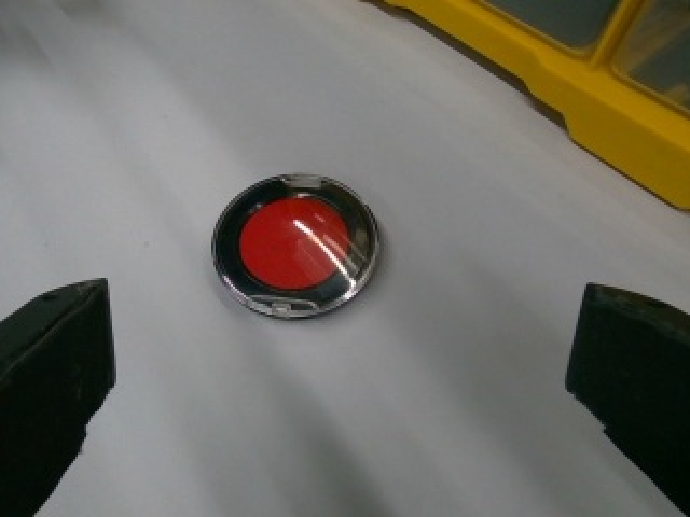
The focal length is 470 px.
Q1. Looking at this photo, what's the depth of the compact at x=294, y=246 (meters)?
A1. 0.175 meters.

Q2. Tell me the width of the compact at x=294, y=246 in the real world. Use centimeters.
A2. 6.2 centimeters.

